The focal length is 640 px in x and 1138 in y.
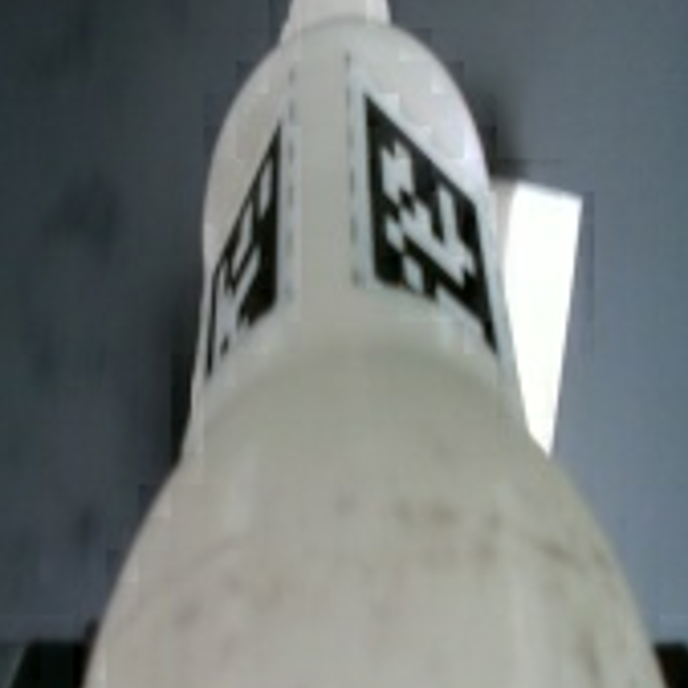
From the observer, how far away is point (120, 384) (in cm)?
20.5

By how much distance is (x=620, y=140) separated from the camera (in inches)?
9.06

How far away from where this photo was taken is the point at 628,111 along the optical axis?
23.0 cm

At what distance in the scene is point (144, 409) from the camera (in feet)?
0.680

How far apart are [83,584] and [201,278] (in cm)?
6.9

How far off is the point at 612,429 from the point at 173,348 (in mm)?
158

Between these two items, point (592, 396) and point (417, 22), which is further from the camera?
point (592, 396)

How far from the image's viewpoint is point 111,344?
0.203 m

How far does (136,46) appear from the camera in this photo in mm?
197

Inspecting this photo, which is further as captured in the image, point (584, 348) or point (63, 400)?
point (584, 348)

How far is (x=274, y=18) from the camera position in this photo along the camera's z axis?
20.4 centimetres

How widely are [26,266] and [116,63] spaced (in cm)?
4.5

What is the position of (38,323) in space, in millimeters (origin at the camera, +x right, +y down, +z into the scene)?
(-96, -4, 198)

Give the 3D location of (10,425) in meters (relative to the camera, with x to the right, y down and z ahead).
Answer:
(-0.106, 0.015, 0.199)

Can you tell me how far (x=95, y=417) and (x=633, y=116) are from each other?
0.191 metres

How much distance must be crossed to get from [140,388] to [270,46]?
0.246ft

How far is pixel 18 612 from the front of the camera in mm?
206

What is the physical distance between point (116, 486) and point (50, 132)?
0.218 feet

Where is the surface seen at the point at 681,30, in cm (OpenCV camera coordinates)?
(11.7, -6.1, 23.1)

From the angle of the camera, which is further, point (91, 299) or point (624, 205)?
point (624, 205)

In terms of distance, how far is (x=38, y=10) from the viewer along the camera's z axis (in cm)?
19.0
